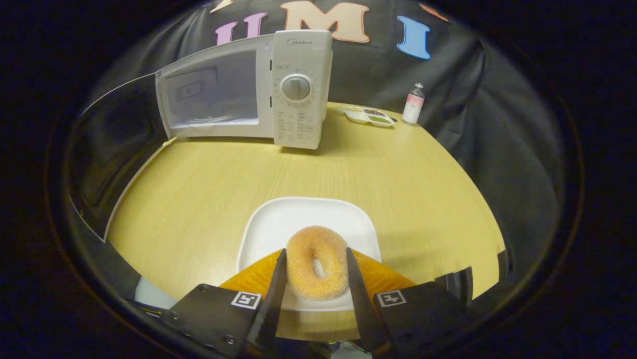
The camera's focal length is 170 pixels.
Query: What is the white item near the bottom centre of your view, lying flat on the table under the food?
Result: A white square plate
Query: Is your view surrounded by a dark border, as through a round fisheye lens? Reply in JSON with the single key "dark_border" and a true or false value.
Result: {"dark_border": true}
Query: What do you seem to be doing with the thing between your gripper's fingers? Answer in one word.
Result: Grasping
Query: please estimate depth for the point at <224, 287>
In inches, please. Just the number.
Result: 2.7
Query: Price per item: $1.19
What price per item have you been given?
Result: The price per item is $1.19.
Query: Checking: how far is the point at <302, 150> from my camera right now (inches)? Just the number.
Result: 12.2
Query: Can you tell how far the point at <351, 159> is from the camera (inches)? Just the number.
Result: 11.9
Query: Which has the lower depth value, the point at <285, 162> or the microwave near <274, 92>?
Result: microwave near <274, 92>
